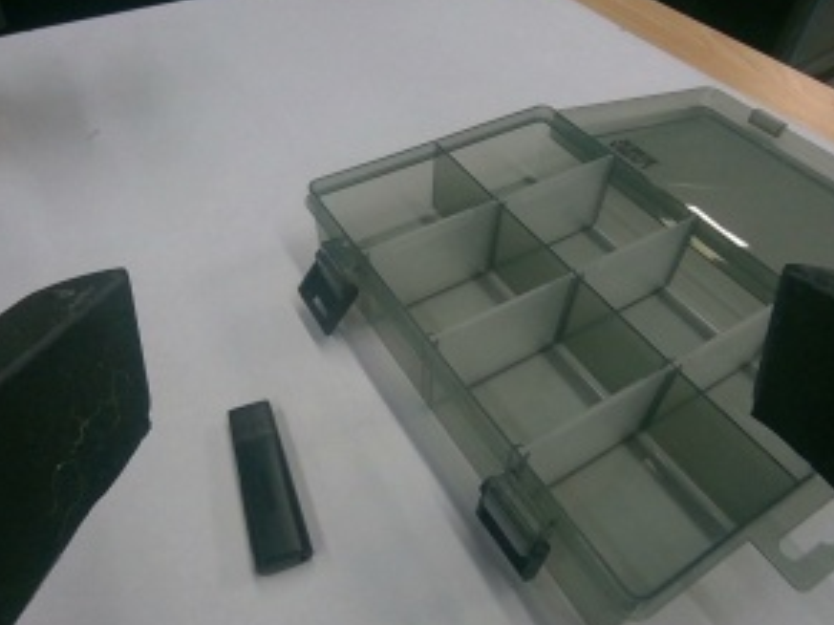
**Is the box nearer to the camera than the stick, or the other way round?**
stick

**Let me know the length of the stick. Give it in centimeters. Roughly is fine. Just the number.**
6

